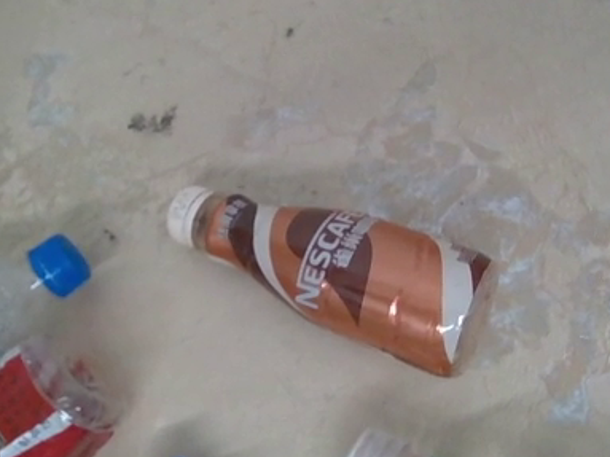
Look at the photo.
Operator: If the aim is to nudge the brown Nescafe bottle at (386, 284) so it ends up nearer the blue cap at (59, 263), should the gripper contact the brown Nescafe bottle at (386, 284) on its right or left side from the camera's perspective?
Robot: right
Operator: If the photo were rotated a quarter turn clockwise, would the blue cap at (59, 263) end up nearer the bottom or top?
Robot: top
